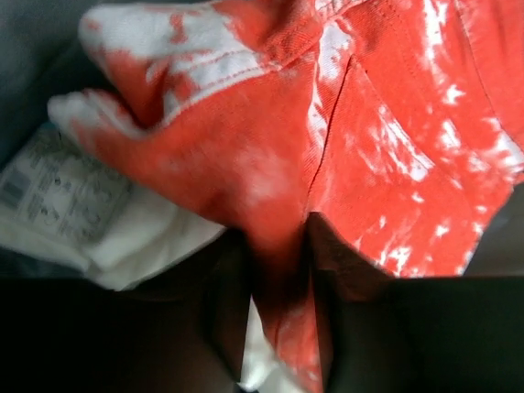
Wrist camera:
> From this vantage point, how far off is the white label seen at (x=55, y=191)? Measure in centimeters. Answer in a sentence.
The depth is 13.0 cm.
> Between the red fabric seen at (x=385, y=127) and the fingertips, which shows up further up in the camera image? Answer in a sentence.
In the camera image, the red fabric seen at (x=385, y=127) appears further up.
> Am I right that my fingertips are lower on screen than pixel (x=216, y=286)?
No.
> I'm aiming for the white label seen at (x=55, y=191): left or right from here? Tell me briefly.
Left, judging by the image.
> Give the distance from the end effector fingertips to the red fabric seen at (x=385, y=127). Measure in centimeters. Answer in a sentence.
Distance is 6.4 cm.
